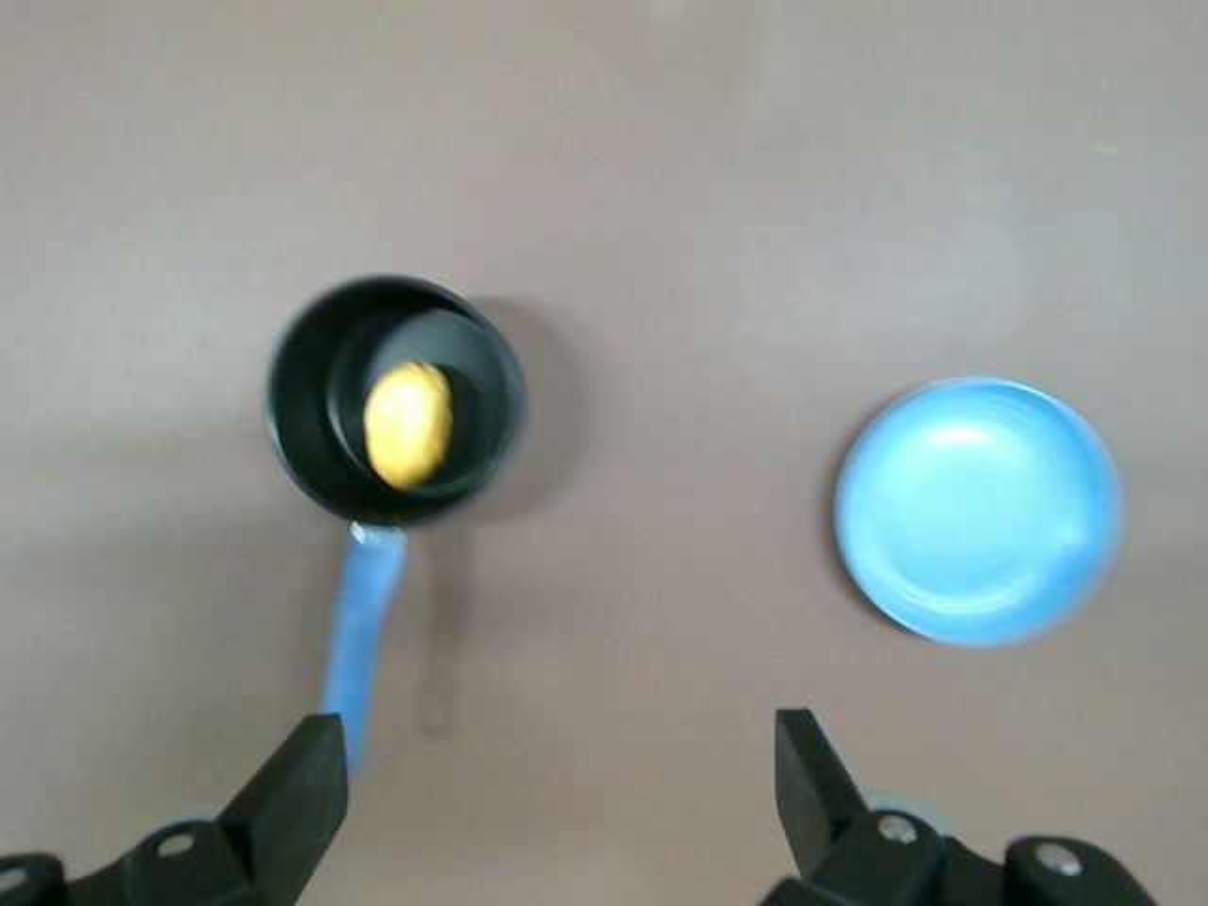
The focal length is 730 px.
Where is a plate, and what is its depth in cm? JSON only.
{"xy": [978, 510], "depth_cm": 55.2}
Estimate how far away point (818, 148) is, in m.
0.538
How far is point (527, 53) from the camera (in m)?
0.542
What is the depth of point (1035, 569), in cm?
54.9
